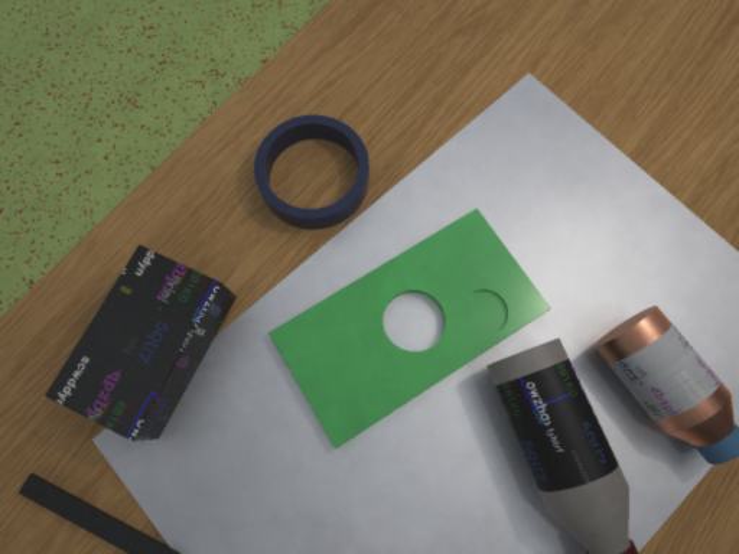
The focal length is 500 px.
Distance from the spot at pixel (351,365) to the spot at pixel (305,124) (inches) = 8
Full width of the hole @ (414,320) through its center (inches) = 2
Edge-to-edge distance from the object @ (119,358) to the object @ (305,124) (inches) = 3
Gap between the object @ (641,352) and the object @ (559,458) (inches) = 1
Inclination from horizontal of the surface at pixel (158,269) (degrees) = 0
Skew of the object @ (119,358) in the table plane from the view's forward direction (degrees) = 24
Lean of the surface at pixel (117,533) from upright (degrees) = 89
